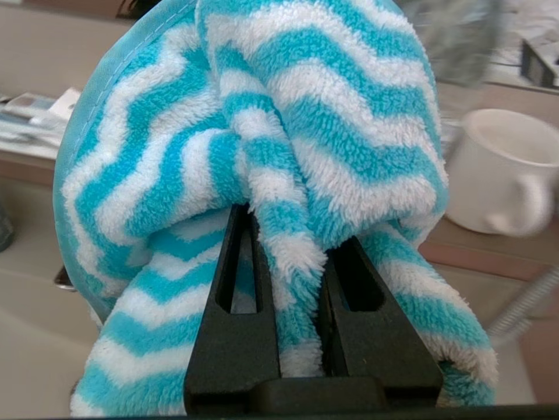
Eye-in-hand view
* **camera-to-point (20, 331) distance:** 59.6 cm
* **point (28, 235) distance from lens:** 60.5 cm
* **d(point (28, 235), point (20, 331)):** 16.1 cm
* **sensor-to-point (487, 314) distance:** 54.4 cm
* **point (515, 119) camera depth:** 37.5 cm
